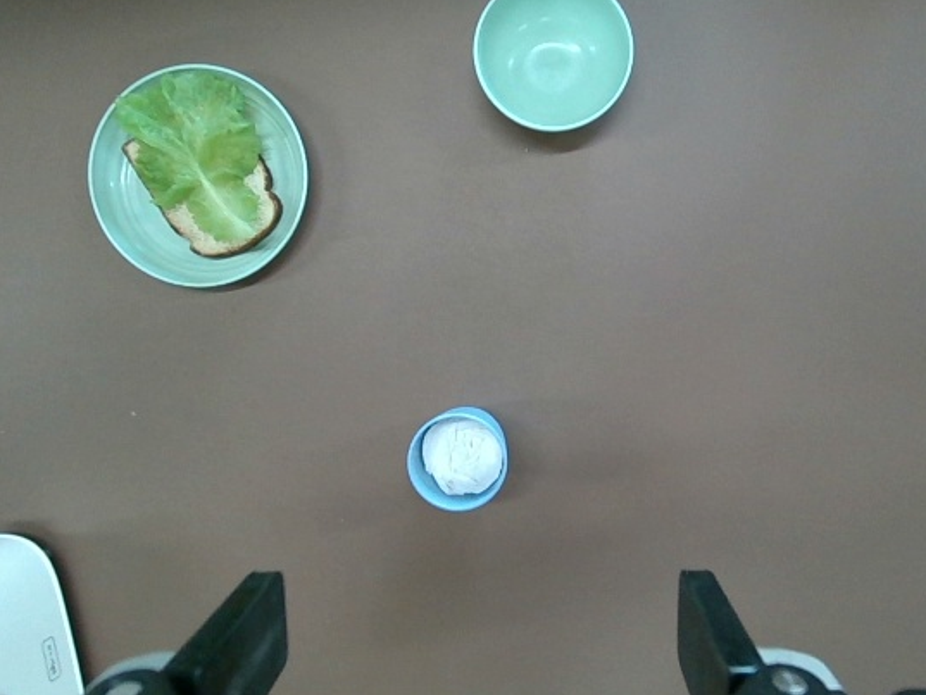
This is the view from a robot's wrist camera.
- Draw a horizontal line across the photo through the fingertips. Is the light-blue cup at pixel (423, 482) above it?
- yes
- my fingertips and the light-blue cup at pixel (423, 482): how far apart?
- approx. 0.387 meters
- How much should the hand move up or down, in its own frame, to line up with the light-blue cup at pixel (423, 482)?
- 0.091 meters down
